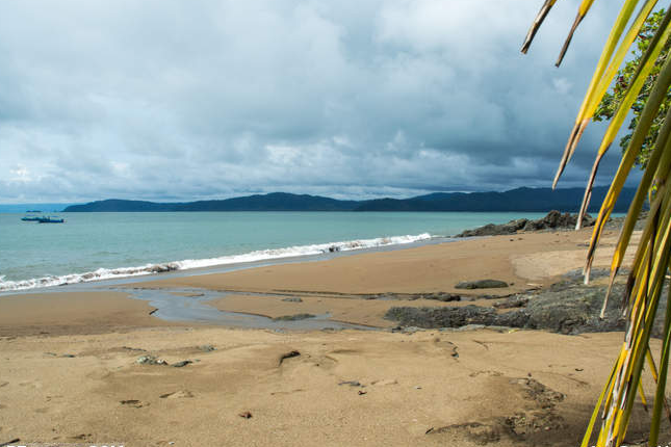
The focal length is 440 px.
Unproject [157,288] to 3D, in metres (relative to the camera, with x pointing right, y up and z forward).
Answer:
(-6.47, -2.36, 16.14)

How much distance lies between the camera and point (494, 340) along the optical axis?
678cm

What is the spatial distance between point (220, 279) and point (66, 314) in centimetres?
640

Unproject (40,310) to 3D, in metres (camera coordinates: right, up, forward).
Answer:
(-8.22, -2.41, 12.34)

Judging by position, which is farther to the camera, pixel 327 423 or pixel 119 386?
pixel 119 386

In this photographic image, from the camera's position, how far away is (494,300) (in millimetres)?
11121

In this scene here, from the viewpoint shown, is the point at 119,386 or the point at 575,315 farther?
the point at 575,315

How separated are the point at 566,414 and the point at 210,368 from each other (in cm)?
379

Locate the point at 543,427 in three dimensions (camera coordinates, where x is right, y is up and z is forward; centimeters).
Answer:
(171, -168, 368)

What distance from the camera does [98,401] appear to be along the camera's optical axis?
4.12 m

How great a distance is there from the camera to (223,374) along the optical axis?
5.11m

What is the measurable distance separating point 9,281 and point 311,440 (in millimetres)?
21410

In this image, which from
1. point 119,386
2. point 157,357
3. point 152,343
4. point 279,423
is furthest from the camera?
point 152,343

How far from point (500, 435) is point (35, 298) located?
50.1ft

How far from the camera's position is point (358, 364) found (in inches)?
217

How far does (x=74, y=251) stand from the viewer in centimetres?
3499

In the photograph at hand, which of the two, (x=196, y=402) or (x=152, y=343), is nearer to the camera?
(x=196, y=402)

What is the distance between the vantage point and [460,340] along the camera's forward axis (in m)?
6.87

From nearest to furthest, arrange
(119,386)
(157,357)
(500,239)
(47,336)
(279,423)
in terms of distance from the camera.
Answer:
(279,423) < (119,386) < (157,357) < (47,336) < (500,239)

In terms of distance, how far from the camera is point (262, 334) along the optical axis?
8.28 metres

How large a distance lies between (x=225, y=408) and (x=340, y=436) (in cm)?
119

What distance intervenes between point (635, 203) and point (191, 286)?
54.6 feet

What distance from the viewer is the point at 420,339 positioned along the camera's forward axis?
7028 mm
